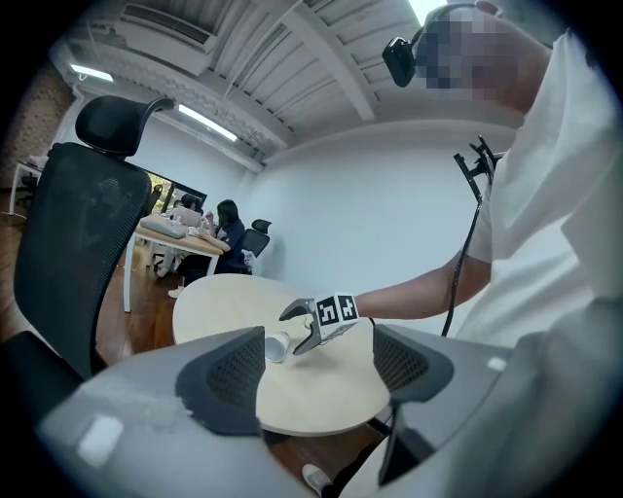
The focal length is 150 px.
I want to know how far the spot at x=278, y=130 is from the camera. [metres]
2.165 metres
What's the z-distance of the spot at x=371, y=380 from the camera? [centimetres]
37.8 centimetres
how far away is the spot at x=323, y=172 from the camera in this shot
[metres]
1.725 metres
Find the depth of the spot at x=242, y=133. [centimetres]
272.6 centimetres
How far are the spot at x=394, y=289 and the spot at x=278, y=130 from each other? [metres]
3.026 metres
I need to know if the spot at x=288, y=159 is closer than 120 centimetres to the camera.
no
